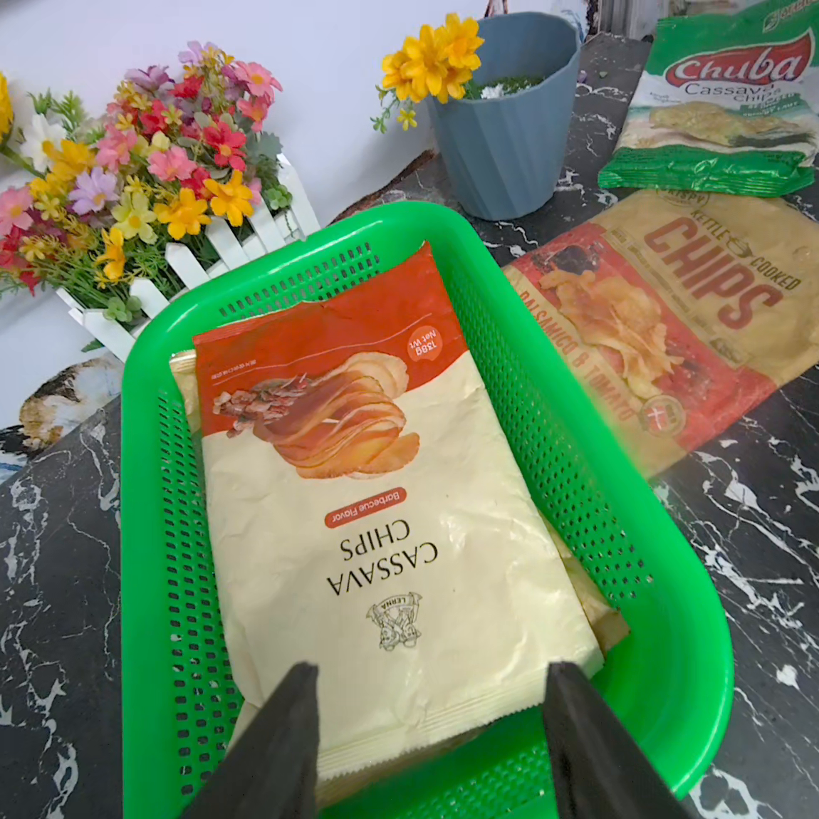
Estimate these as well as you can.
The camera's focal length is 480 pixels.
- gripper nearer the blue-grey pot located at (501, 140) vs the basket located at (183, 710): the basket
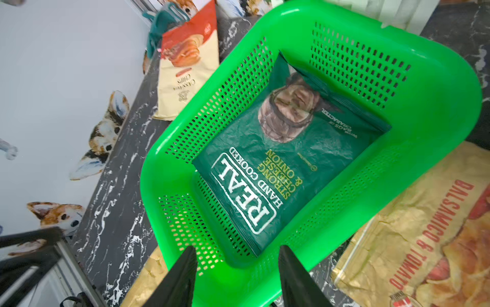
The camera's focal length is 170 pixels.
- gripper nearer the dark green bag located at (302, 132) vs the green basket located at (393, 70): the dark green bag
